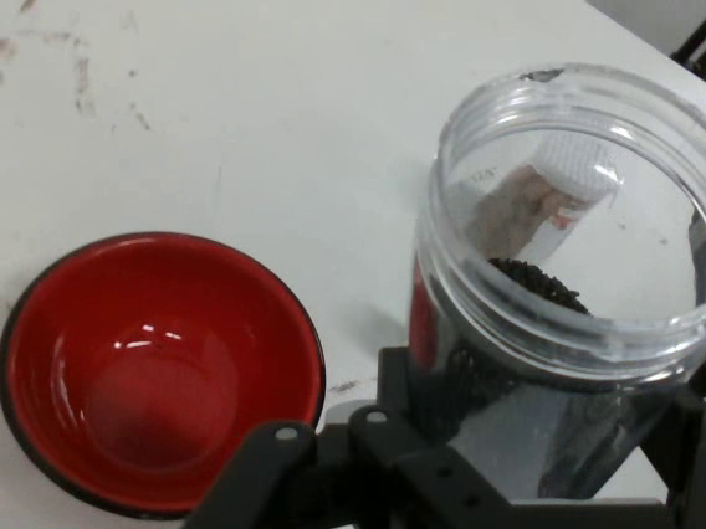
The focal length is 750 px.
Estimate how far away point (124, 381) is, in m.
0.418
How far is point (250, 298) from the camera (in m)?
0.427
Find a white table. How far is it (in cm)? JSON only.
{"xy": [275, 126], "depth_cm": 56.4}
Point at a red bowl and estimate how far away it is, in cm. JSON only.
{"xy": [138, 373], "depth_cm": 42.3}
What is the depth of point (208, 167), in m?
0.522
